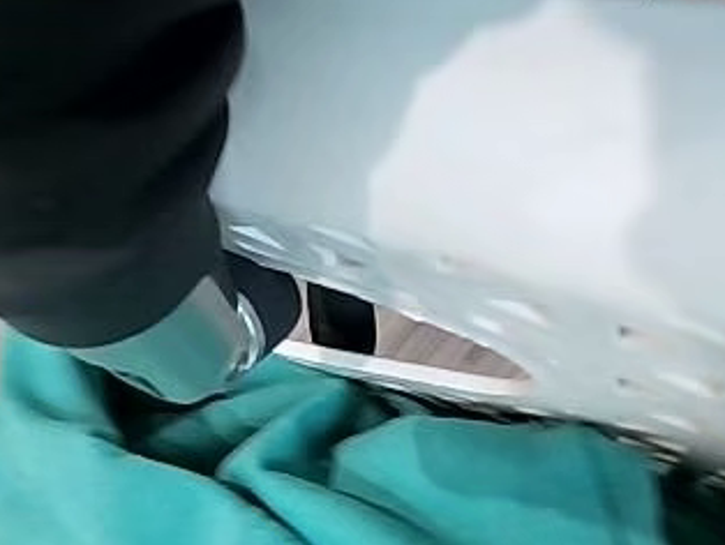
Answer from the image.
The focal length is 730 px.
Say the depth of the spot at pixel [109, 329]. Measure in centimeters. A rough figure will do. 9 centimeters
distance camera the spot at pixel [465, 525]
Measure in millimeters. 117 millimeters
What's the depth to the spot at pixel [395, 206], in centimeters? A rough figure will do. 7 centimeters
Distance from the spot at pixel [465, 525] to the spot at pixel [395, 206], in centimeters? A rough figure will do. 7 centimeters
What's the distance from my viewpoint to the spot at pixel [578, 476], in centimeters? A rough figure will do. 12 centimeters
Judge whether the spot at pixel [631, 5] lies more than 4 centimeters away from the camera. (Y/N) Y
